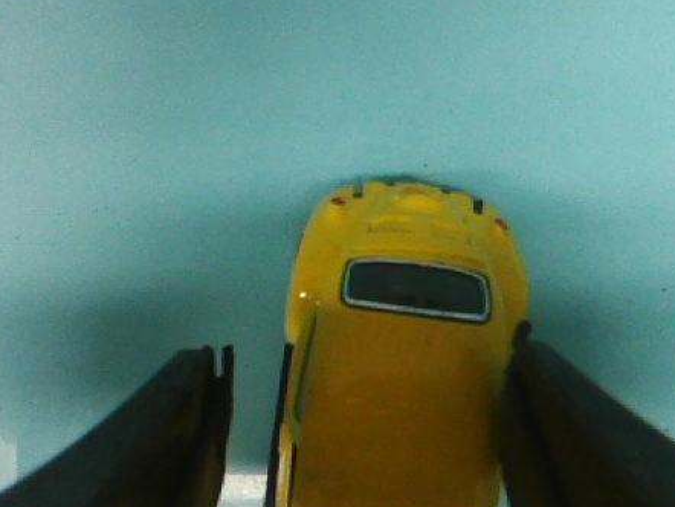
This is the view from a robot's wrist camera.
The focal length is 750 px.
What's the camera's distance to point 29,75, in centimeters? 17.0 centimeters.
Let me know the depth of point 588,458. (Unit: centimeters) 9.0 centimeters.
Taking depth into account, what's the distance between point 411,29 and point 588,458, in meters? 0.110 meters.
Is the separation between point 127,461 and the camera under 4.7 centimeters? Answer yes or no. No.
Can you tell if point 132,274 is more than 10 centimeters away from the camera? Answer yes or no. Yes.
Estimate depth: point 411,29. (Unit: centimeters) 16.9 centimeters.
